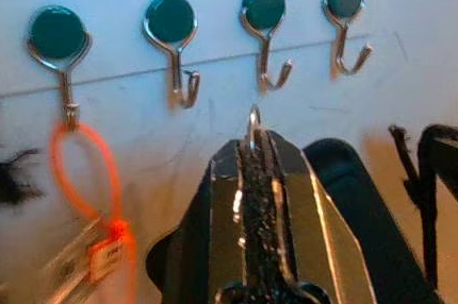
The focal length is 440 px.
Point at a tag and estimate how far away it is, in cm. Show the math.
Pixel: (108, 252)
Endpoints: (90, 259), (120, 259)
Span in pixels = 120 - 90 = 30 px
Physical span ~ 1.2 cm
Depth = focal length * physical span / span in pixels = 440 * 1.2 / 30 = 17.6 cm
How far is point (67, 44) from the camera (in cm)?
15.1
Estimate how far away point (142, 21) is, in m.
0.162
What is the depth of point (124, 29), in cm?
16.0
